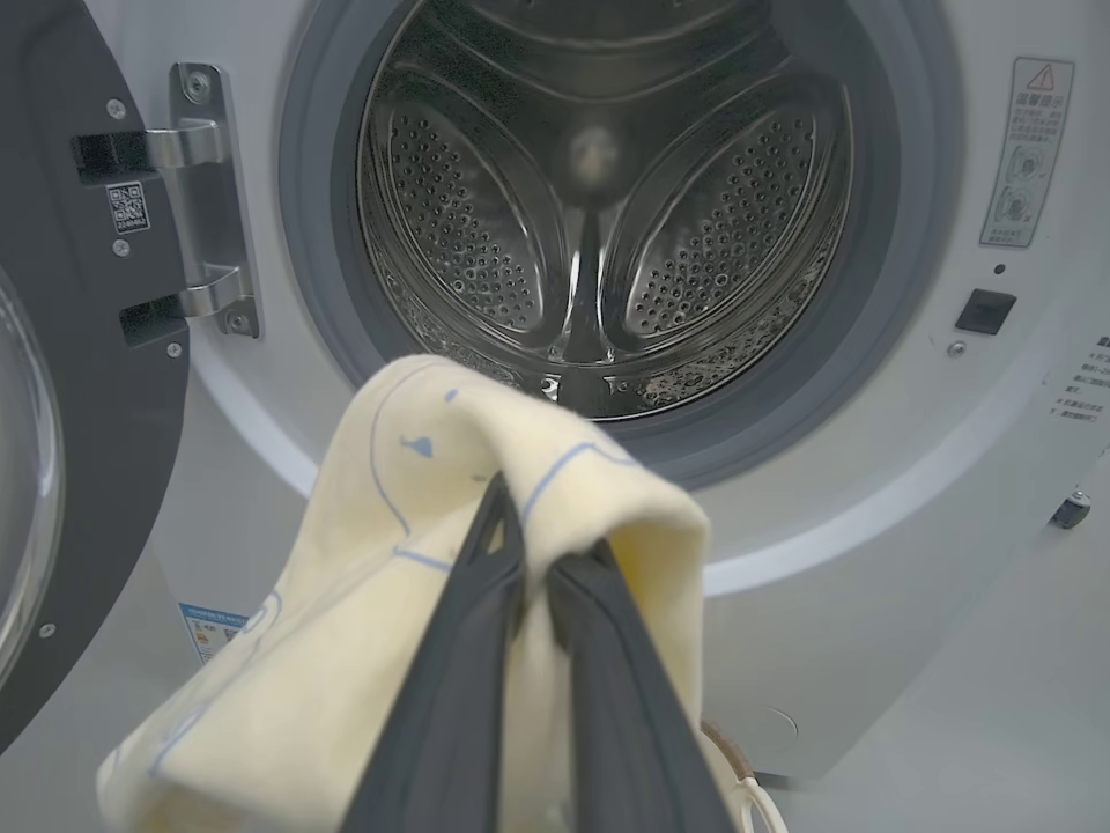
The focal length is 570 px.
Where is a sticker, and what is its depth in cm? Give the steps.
Pixel: (1041, 76)
Opposite edges: (1009, 247), (1045, 61)
Size in pixels = √((1045 − 1009)² + (247 − 61)²) = 189 px
Real size ≈ 7.7 cm
Distance = focal length × real size ÷ size in pixels = 570 × 7.7 ÷ 189 = 23.2 cm
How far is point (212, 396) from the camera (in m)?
0.306
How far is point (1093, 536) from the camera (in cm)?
84.9
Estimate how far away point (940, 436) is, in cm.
31.5
